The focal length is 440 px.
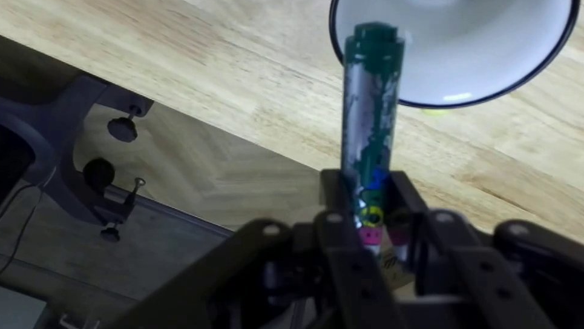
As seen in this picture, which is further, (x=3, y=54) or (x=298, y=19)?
(x=3, y=54)

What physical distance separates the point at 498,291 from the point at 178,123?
4.934 feet

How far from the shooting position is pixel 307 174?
5.295 feet

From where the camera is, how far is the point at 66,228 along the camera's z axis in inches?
92.97

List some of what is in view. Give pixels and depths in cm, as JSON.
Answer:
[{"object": "yellow mug", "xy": [480, 36], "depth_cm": 22.7}, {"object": "green marker", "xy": [371, 103], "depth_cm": 14.0}]

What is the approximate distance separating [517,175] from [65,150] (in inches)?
52.43

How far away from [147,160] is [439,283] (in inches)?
68.89

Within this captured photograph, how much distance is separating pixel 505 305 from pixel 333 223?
0.162 feet

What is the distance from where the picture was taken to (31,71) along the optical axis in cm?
147.6

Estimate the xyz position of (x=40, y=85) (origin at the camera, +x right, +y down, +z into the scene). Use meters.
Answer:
(-0.871, -0.276, 1.519)

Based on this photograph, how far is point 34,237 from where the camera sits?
2574 millimetres

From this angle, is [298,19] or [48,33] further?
[48,33]

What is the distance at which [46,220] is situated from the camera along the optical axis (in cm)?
234.7

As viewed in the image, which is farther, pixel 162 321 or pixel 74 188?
pixel 74 188

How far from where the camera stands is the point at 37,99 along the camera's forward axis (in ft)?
4.062

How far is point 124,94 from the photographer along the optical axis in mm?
1151

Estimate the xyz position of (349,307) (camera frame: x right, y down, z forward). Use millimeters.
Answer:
(11, 27, 86)

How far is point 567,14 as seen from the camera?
0.169m
